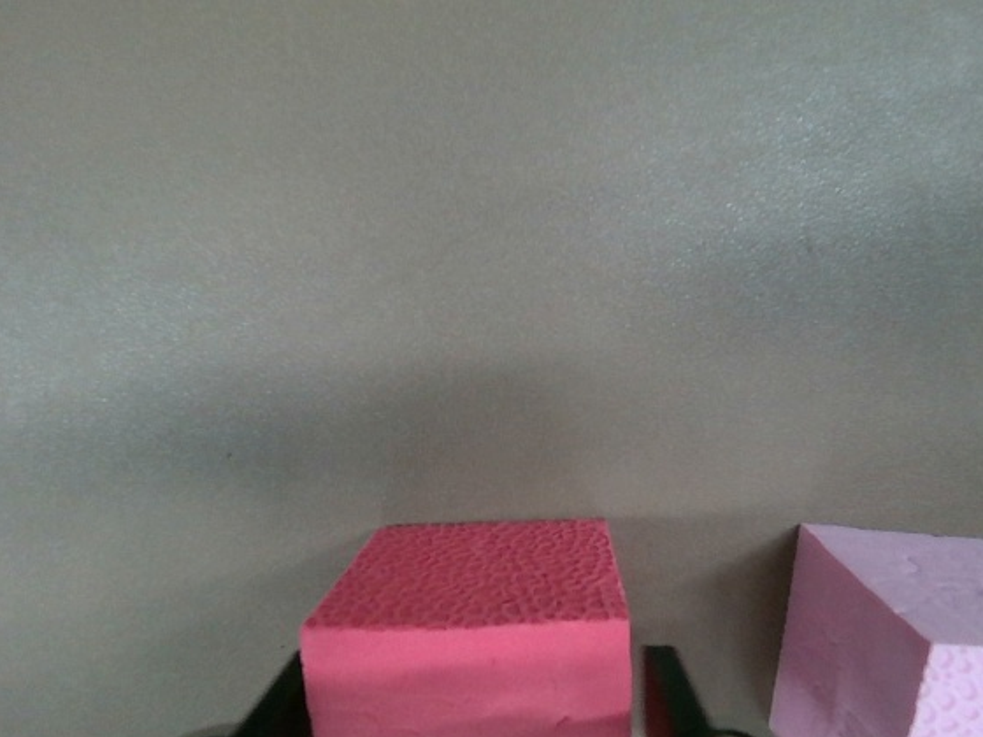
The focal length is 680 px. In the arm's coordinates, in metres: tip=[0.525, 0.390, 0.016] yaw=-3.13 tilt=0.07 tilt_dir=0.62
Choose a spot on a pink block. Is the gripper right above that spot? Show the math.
Pink block: pixel (466, 658)
Where the gripper would land: (486, 671)
Offset right in the picture ≈ 0.001 m
Offset up in the picture ≈ 0.025 m
Picture right, in the arm's axes = (cos(yaw), sin(yaw)) = (cos(-3.13), sin(-3.13)) = (-1.000, -0.012)
Picture up, in the arm's axes = (-sin(yaw), cos(yaw)) = (0.012, -1.000)
Move = offset right × picture right + offset up × picture up = 0.001 × (-1.000, -0.012) + 0.025 × (0.012, -1.000) = (-0.001, -0.025) m
Goal = tip + move = (0.525, 0.390) + (-0.001, -0.025) = (0.524, 0.365) m
Length of the move = √((-0.001)² + (-0.025)²) = 0.025 m
Lined up (within 0.02 m)? 0.025 ≥ 0.02, so no
